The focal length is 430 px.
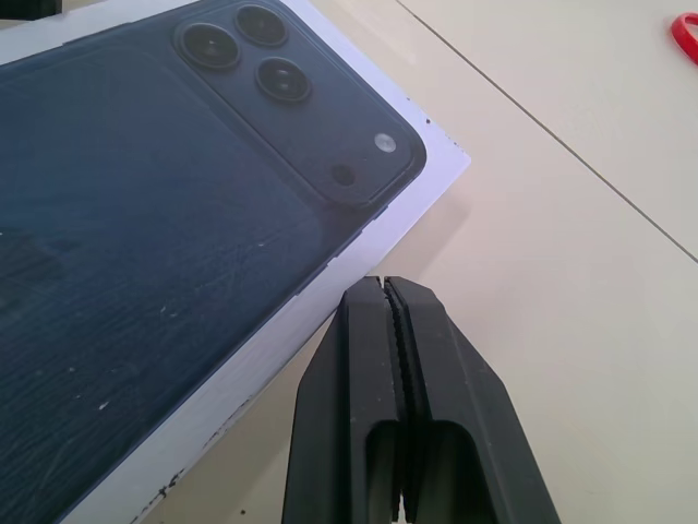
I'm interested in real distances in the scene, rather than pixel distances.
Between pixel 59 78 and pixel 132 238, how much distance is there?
0.142 ft

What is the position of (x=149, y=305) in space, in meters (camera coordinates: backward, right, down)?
(-0.084, -0.038, 0.009)

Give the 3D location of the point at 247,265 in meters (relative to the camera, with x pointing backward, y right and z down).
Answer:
(-0.093, -0.021, 0.001)

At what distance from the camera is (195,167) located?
100 millimetres

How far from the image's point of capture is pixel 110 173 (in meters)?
0.092

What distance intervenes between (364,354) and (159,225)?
5.3cm

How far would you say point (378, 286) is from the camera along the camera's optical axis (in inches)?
3.66

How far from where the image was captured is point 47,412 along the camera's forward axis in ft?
0.233

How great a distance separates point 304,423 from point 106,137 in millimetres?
77

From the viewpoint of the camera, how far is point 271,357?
8.6 cm

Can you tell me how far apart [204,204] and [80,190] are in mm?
25

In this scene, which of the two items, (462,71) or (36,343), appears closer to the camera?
(36,343)

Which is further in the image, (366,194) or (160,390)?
(366,194)

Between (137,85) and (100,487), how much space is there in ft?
0.285

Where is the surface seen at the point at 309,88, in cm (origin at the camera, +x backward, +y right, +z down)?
(-12.2, -1.0, -4.9)

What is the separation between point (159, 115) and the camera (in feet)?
0.336

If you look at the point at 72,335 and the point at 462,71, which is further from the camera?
the point at 462,71

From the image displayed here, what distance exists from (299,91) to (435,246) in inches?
2.64

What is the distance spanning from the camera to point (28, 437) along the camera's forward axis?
6.9 cm

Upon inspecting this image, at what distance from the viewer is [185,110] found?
0.346 ft

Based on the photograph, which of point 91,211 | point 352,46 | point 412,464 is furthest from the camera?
point 352,46

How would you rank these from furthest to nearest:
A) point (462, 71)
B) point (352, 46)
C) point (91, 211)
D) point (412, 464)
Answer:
point (462, 71)
point (352, 46)
point (91, 211)
point (412, 464)

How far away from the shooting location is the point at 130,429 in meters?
0.074
